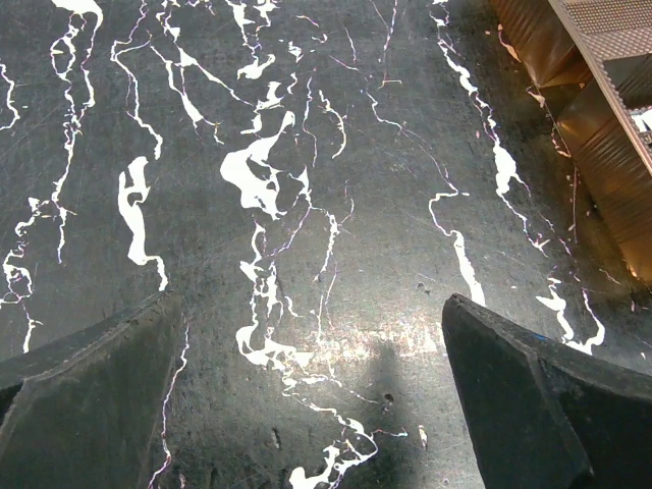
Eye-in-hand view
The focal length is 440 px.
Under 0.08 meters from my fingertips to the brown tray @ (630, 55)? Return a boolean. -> false
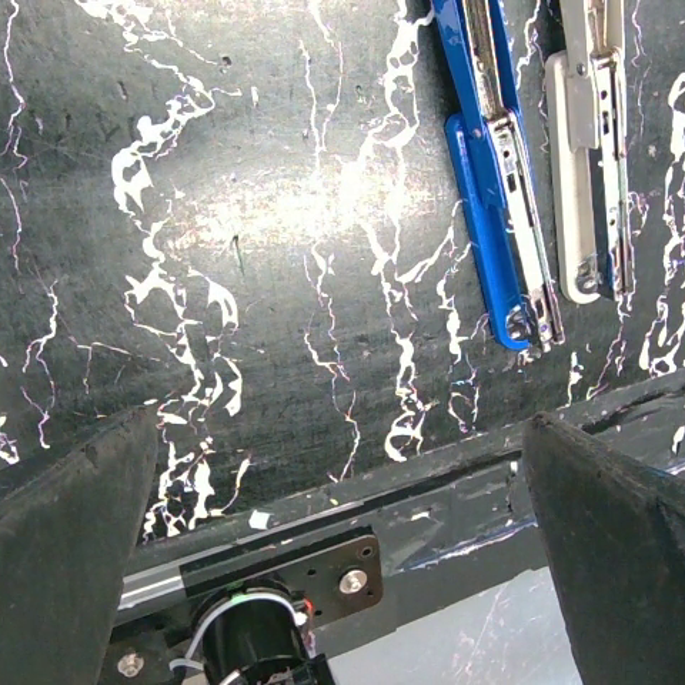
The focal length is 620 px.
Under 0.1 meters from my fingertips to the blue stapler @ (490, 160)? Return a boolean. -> false
